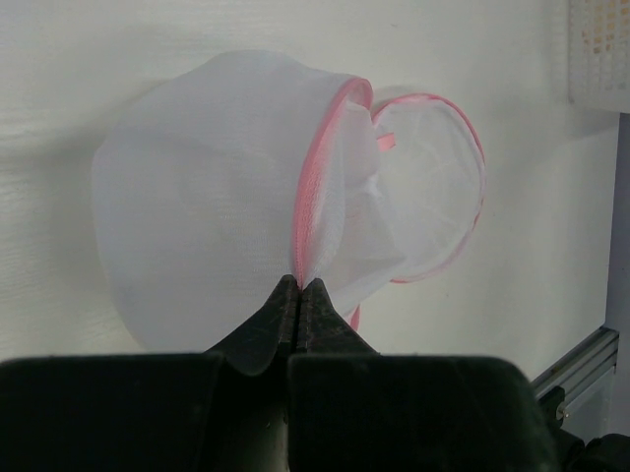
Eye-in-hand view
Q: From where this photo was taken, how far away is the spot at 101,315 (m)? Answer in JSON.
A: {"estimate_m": 0.223}
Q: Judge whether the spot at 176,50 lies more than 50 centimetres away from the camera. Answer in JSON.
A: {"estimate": false}
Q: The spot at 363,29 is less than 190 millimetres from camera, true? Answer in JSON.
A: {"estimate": false}
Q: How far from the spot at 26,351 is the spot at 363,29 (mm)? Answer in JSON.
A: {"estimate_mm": 306}
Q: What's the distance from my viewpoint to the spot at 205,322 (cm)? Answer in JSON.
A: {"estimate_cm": 23.6}
